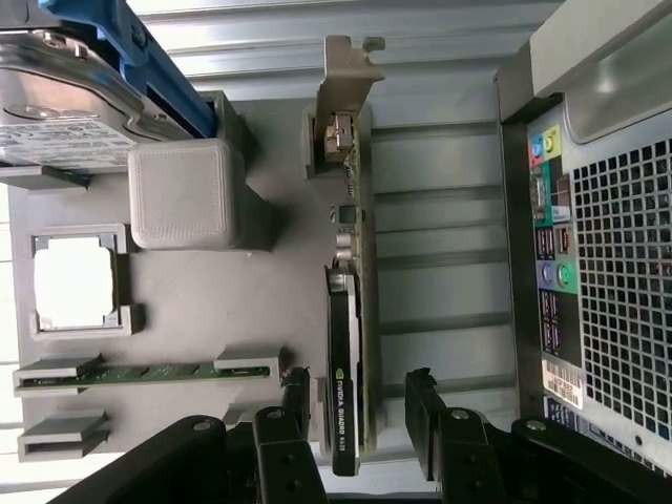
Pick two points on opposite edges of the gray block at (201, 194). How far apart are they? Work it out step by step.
True size ≈ 2.9 cm
Edge pixels: (201, 140), (201, 249)
Apparent size = 249 - 140 = 109 px
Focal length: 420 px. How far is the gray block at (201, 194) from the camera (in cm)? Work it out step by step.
Distance = focal length × true size / apparent size = 420 × 2.9 / 109 = 11.2 cm
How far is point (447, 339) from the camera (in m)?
0.256
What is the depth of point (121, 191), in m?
0.245
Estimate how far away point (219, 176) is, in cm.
10.8
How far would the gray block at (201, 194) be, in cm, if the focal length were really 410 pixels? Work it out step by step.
Distance = focal length × true size / apparent size = 410 × 2.9 / 109 = 10.9 cm
